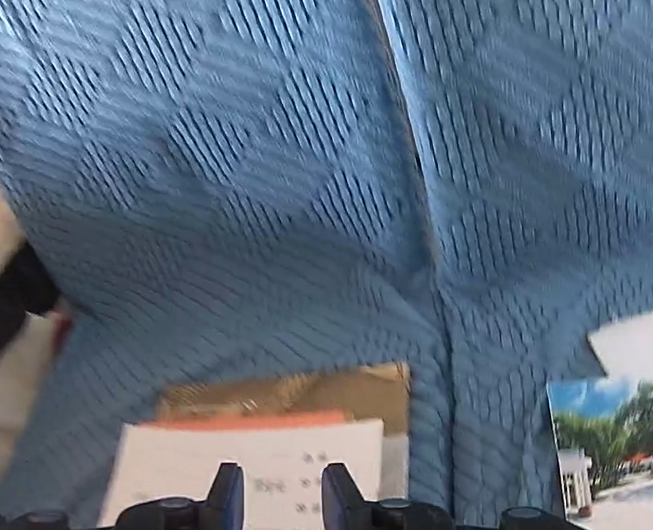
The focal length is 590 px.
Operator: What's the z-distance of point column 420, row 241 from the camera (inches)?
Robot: 16.7in
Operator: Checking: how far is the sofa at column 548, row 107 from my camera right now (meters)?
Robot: 0.331m
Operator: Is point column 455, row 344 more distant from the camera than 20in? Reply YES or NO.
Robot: NO
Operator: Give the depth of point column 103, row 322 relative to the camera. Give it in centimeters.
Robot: 50.2cm
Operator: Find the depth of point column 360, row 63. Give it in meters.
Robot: 0.352m
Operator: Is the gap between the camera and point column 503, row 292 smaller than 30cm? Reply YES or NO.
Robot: NO
